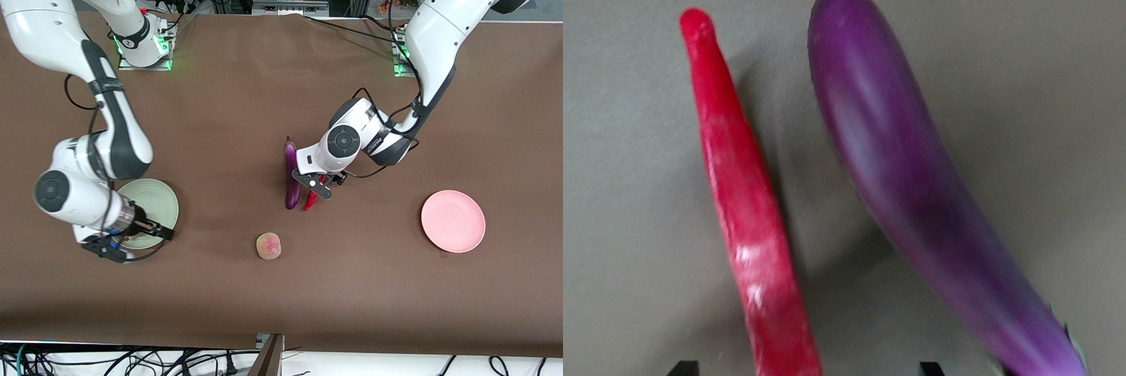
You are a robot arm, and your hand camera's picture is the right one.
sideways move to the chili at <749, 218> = 2 centimeters to the left
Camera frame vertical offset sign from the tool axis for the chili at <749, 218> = Up
